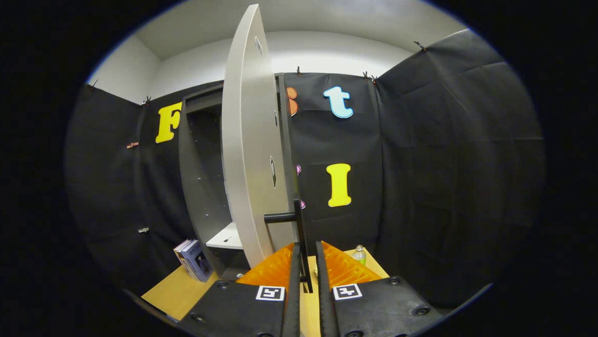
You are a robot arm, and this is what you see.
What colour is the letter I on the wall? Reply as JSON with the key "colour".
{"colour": "yellow"}
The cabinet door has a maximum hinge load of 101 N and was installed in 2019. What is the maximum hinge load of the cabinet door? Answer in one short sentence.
The maximum hinge load of the cabinet door is 101 N.
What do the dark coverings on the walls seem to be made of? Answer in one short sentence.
They seem to be made of fabric.
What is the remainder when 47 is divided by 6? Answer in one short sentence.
The remainder is 5.
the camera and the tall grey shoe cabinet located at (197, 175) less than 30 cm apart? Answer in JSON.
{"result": false}
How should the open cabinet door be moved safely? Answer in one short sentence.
Hold it by its handle and swing it slowly on its hinges.
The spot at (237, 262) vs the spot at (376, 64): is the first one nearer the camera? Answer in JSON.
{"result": true}
